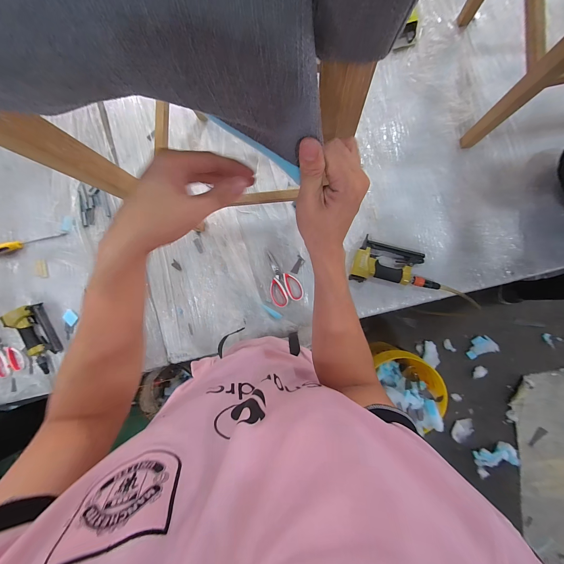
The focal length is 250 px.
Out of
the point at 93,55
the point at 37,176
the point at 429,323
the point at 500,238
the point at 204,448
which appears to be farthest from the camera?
the point at 429,323

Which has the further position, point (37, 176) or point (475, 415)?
point (475, 415)

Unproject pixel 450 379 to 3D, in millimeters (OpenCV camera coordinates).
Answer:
(892, 516, 1344)

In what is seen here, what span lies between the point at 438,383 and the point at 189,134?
4.235 ft

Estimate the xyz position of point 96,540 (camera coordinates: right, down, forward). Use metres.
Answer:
(-0.114, 0.159, 0.156)

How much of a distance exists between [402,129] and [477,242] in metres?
0.405

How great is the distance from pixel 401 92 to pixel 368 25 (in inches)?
31.45

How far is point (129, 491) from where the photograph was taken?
0.601 feet

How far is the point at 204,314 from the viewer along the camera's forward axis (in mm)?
822

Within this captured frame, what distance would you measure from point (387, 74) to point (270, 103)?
817mm

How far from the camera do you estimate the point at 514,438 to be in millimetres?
1323

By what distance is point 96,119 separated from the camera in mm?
852

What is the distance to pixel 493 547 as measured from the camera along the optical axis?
0.524 feet

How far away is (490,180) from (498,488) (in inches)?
60.47

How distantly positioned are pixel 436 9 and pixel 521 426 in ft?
5.988

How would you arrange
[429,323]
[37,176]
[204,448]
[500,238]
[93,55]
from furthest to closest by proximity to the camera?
[429,323], [37,176], [500,238], [204,448], [93,55]

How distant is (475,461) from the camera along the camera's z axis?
1309 millimetres

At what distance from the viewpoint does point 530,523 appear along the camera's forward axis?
52.67 inches

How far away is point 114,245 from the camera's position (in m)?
0.225

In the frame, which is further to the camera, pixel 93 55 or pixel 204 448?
pixel 204 448

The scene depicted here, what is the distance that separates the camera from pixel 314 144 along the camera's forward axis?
0.216 metres

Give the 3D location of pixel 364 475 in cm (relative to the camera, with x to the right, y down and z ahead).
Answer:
(6.5, 15.2, 20.0)

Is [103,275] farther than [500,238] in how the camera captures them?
No
